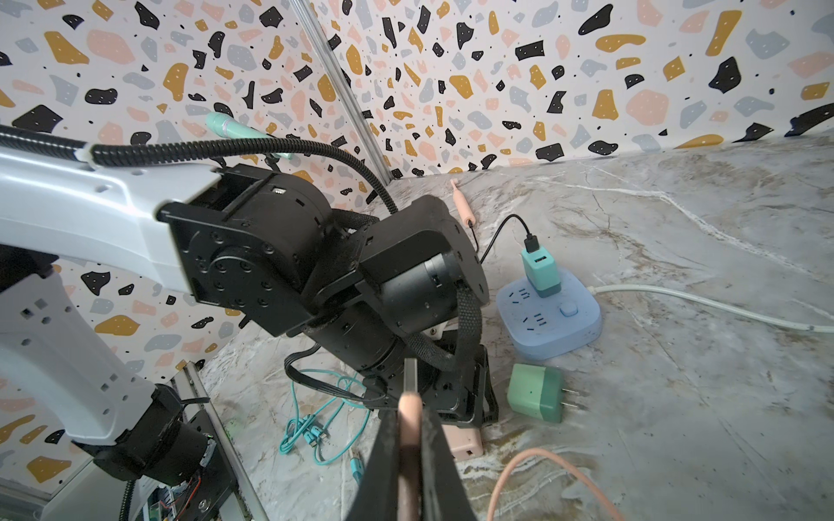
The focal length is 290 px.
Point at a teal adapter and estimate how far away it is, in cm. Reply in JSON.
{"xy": [540, 271], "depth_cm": 32.0}
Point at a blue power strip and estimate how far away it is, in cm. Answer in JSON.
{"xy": [551, 316], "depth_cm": 32.2}
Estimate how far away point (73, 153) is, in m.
0.156
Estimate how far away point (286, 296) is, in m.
0.151
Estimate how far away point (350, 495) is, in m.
0.308
